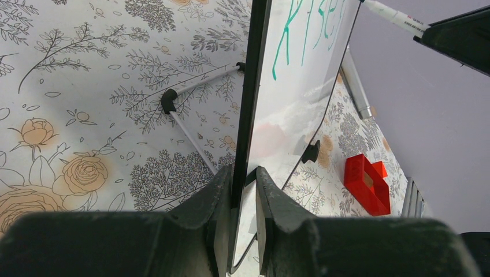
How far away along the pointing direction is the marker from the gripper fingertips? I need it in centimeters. Approximately 13.7cm.
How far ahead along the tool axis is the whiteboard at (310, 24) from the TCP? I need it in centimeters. Approximately 6.0cm.
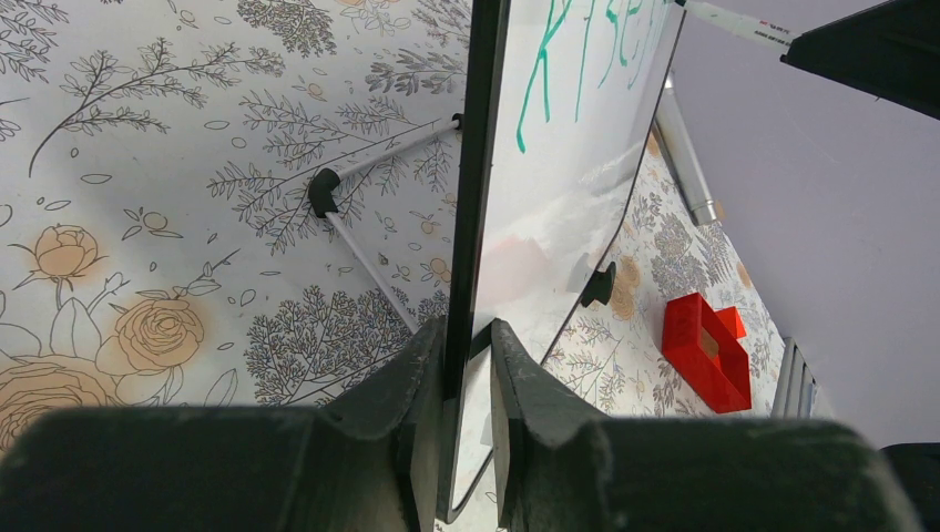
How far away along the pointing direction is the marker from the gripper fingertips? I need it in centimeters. Approximately 17.2cm.
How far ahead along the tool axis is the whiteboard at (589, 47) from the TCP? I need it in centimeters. Approximately 5.5cm.
